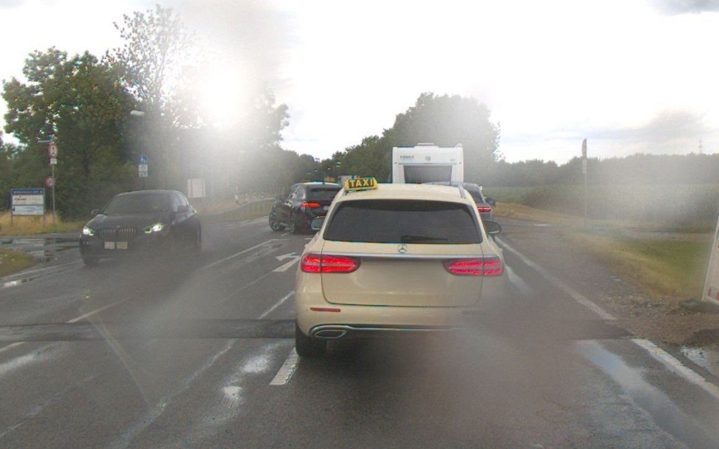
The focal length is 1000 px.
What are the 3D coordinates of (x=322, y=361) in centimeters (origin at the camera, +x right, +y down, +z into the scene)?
(-30, 107, 828)

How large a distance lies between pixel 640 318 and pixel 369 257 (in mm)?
4640

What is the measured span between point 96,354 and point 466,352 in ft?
11.3

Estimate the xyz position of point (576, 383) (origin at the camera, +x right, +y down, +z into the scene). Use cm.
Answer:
(166, 116, 759)

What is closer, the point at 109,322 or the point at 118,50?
the point at 109,322

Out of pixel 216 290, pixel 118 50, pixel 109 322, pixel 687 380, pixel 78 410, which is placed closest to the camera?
pixel 78 410

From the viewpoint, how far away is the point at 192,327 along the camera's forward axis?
35.3ft

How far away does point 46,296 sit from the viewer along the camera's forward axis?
14658 mm

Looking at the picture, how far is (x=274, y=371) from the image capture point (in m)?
8.07

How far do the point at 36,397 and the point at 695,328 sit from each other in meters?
6.57

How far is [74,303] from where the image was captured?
13539mm

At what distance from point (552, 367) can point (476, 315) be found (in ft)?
3.74

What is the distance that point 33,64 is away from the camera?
81.3 m

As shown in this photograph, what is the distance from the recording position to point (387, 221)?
7763 millimetres

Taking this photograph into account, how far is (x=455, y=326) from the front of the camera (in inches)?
301

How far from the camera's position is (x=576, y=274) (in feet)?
57.5

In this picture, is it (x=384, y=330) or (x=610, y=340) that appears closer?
(x=384, y=330)

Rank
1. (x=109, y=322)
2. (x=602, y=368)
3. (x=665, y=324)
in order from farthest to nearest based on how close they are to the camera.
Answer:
(x=109, y=322), (x=665, y=324), (x=602, y=368)

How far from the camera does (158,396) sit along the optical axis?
7295 millimetres

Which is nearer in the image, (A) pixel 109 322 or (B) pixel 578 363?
(B) pixel 578 363

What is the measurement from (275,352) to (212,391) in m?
1.68

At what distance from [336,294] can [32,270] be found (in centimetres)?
1355

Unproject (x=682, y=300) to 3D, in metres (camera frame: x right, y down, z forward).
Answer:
(4.33, 0.97, 13.17)
